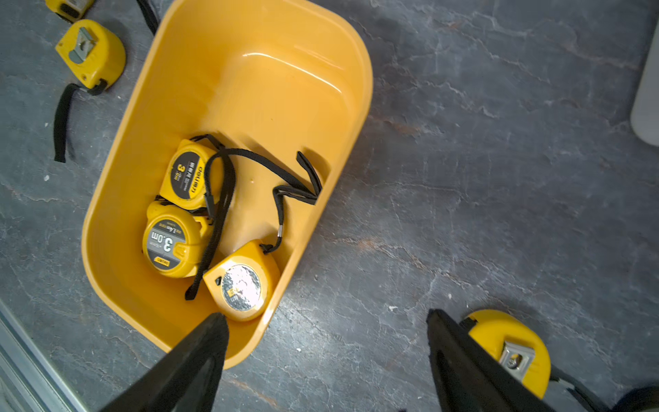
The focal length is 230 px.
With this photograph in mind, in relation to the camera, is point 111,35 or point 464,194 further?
point 111,35

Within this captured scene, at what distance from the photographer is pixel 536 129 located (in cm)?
18.4

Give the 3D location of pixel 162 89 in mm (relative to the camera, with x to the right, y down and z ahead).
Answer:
(-133, -84, 188)

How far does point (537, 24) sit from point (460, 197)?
0.141m

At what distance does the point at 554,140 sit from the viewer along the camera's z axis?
0.182 m

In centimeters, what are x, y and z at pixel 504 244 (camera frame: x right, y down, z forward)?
(14.6, 3.4, 18.7)

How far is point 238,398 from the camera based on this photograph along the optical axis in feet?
0.745

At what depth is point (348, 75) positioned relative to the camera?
7.20 inches

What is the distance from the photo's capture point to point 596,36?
0.178 meters

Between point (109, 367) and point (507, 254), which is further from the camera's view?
point (109, 367)

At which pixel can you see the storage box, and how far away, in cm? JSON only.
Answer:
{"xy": [249, 90], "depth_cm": 22.6}

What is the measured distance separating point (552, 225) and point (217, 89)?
0.314 metres

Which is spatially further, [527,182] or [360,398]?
[360,398]

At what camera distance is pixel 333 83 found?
0.691 ft

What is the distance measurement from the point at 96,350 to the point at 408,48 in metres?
0.437

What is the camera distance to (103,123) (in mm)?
261

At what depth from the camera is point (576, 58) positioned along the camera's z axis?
0.590ft

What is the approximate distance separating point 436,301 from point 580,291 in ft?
0.345
